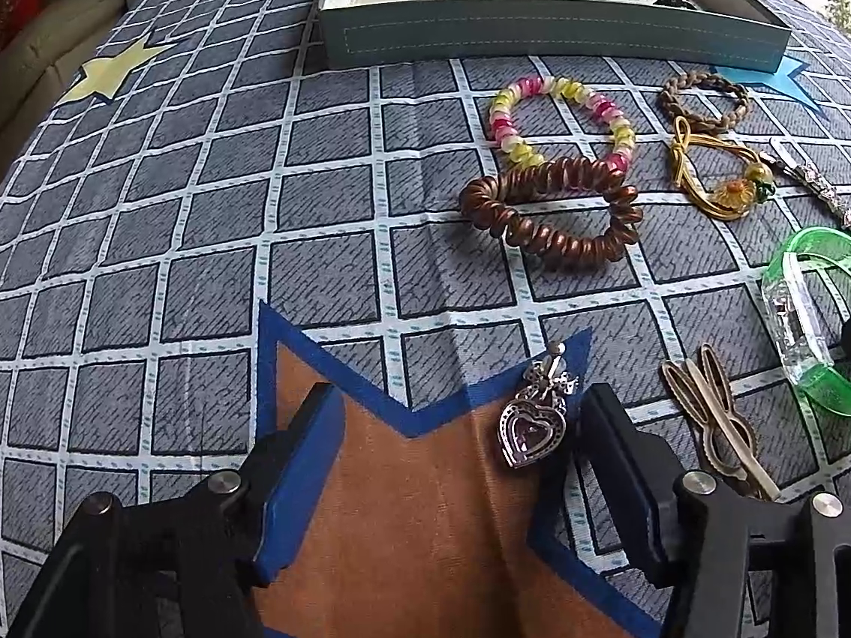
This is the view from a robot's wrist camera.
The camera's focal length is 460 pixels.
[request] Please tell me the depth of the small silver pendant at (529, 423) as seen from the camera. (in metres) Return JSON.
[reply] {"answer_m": 0.12}
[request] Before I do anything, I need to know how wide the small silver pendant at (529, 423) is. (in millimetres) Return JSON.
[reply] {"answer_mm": 16}
